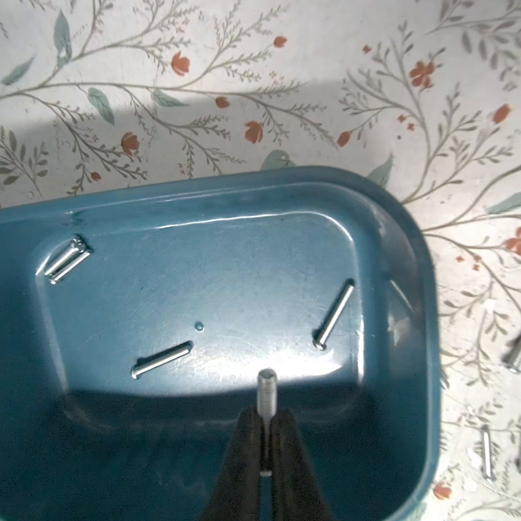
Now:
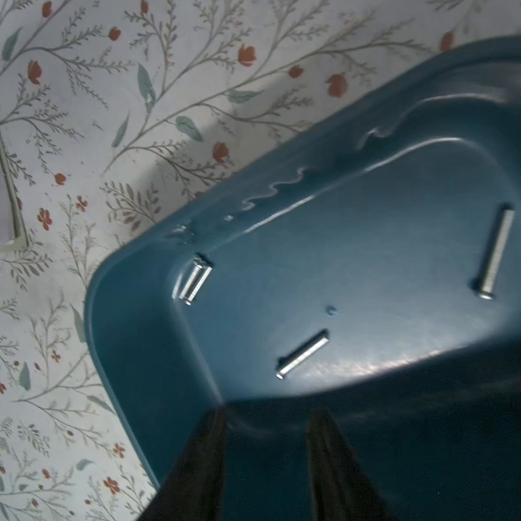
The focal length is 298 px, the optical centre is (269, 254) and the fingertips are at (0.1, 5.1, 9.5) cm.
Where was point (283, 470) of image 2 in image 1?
[112, 467]
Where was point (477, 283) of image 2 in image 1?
[317, 334]
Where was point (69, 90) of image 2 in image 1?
out of view
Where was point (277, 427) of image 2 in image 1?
[118, 423]
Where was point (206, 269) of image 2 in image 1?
[83, 254]
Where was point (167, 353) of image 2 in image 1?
[12, 330]
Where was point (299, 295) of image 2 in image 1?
[174, 304]
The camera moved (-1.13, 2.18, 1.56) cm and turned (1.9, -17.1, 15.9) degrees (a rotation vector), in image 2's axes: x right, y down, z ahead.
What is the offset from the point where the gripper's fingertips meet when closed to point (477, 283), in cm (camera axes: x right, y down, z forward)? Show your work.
Same point in image 1: (317, 334)
Lens distortion: small, but non-square pixels can throw off triangulation
Depth by eye ≈ 15.8 cm
Right of the camera ≈ 11.1 cm
Down from the camera ≈ 1.4 cm
From the fingertips = (right, down, depth) − fingertips = (11.1, 1.4, 15.8) − (0.1, 5.1, 9.5) = (11.0, -3.7, 6.3) cm
Between the fingers? no
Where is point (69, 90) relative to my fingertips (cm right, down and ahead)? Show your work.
Same point in image 1: out of view, so can't triangulate
Depth by eye ≈ 22.4 cm
Right of the camera ≈ -15.0 cm
Down from the camera ≈ -11.5 cm
From the fingertips = (right, down, depth) − fingertips = (-15.0, -11.5, 22.4) − (0.1, 5.1, 9.5) = (-15.1, -16.6, 12.9) cm
Between the fingers? no
